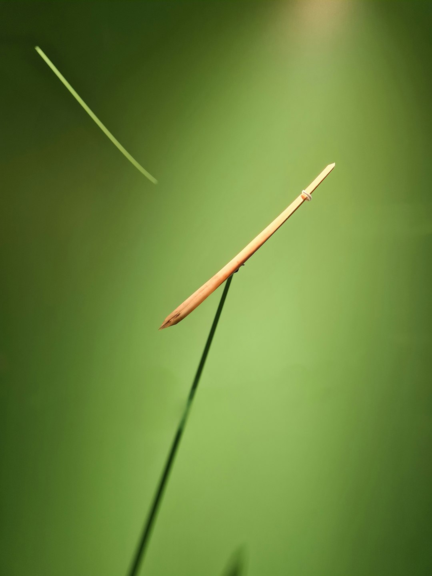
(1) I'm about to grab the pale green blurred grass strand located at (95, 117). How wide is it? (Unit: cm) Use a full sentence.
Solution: The width across the pale green blurred grass strand located at (95, 117) works out to 0.1 cm.
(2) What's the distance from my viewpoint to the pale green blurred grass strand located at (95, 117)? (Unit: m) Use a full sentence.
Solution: Relative to the camera, the pale green blurred grass strand located at (95, 117) sits at a depth of 0.098 m.
